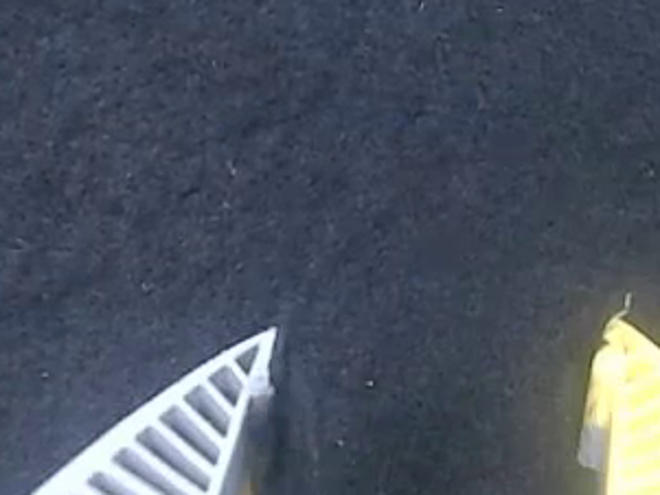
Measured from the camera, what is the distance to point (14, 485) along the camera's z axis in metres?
0.175

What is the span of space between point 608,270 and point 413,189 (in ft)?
0.147

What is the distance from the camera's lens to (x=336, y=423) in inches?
7.35

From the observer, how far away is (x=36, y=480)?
175 mm

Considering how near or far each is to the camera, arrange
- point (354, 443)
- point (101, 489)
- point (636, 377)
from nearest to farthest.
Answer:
point (101, 489)
point (636, 377)
point (354, 443)

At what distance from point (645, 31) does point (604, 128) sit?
3.1 cm

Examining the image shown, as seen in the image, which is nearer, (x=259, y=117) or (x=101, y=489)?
(x=101, y=489)

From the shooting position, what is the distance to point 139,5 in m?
0.215

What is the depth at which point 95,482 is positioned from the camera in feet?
0.332

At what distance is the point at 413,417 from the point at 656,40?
0.368 ft

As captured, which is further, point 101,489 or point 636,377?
point 636,377

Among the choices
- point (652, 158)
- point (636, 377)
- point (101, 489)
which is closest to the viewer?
point (101, 489)

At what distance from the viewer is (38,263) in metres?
0.190

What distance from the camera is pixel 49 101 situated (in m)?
0.203

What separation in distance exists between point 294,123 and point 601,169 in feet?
0.225

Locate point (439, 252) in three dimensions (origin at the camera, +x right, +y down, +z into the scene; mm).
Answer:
(22, 1, 203)

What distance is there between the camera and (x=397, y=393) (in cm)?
19.1

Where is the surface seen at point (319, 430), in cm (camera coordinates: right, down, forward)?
(-0.2, 3.4, 18.6)

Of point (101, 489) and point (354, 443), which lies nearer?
point (101, 489)

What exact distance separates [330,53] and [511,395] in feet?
0.273

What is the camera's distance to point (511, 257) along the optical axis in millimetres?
205

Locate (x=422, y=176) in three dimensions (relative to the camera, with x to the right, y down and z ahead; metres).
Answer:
(0.019, -0.015, 0.209)

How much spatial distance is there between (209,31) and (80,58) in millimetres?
27
